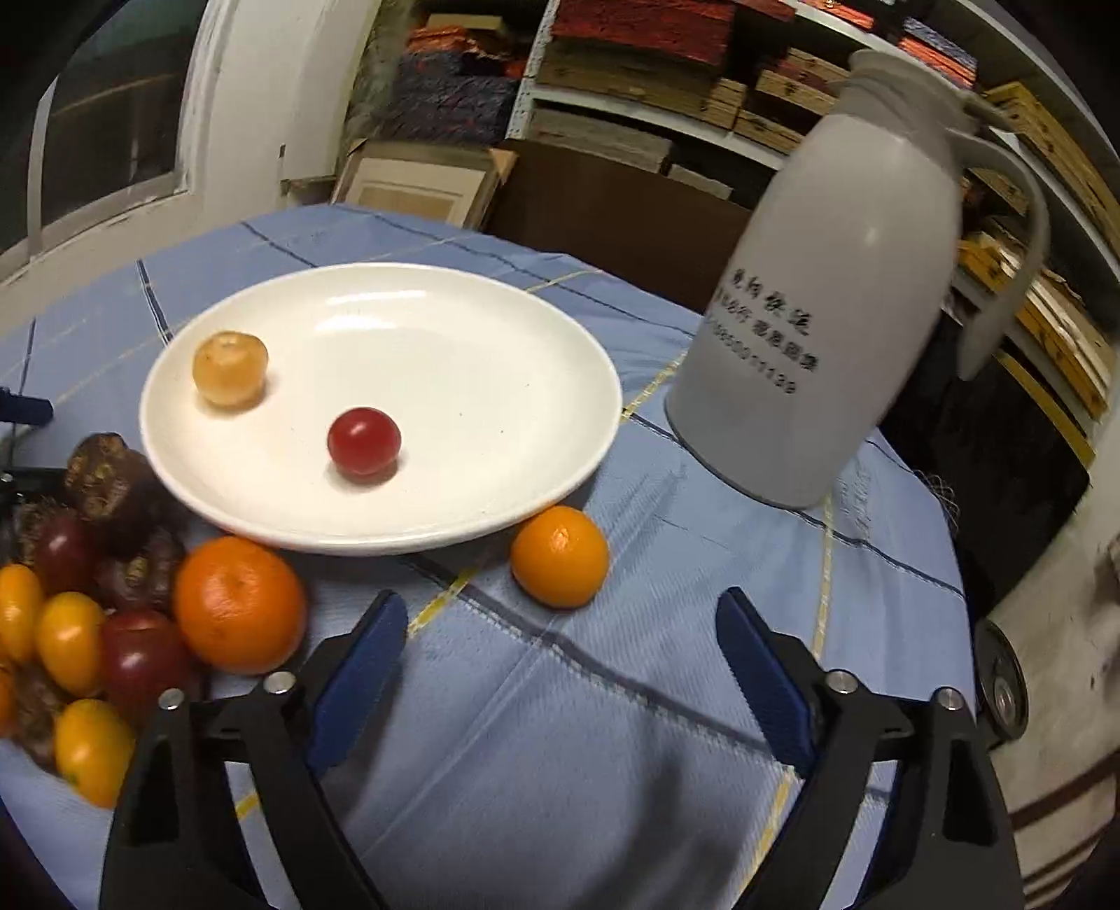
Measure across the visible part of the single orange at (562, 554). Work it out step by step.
Real size ≈ 3.6 cm
Opposite edges: (530, 598), (590, 518)
Size in the image = sqrt((590 - 530)^2 + (598 - 518)^2) = 100 px
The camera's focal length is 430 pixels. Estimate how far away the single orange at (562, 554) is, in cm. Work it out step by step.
Depth = focal length * real size / size in the image = 430 * 3.6 / 100 = 15.5 cm
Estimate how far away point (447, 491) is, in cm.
17.8
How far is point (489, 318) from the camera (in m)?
0.28
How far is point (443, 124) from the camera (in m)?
1.00
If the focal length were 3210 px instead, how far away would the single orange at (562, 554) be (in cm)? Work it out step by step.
Depth = focal length * real size / size in the image = 3210 * 3.6 / 100 = 115.6 cm
